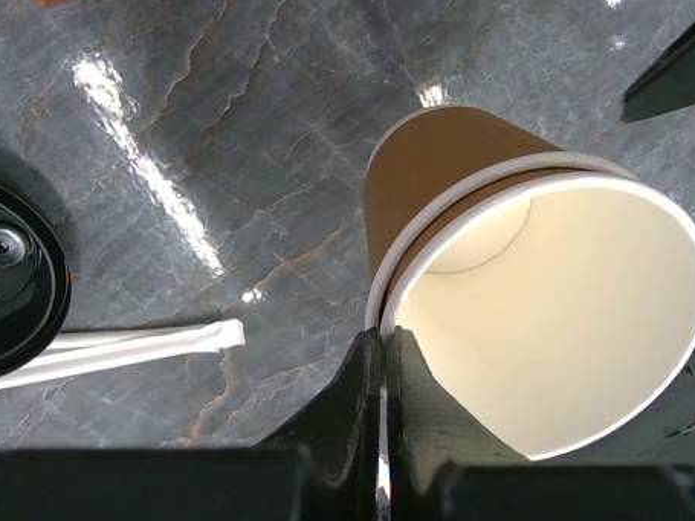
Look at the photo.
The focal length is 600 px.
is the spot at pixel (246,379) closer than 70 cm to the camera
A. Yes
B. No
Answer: A
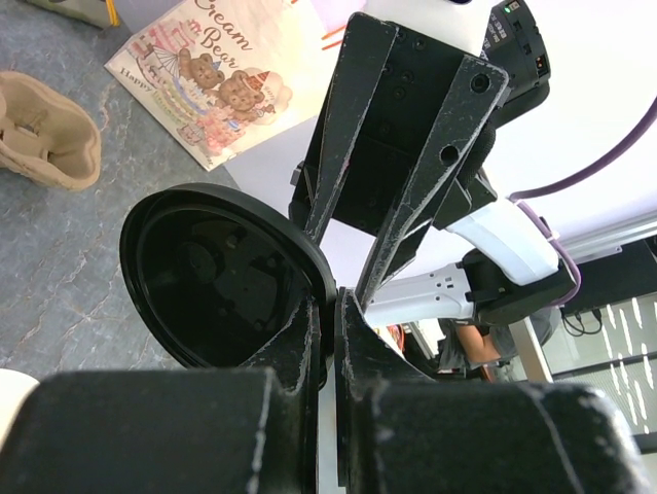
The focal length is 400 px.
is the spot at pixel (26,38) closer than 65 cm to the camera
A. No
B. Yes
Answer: B
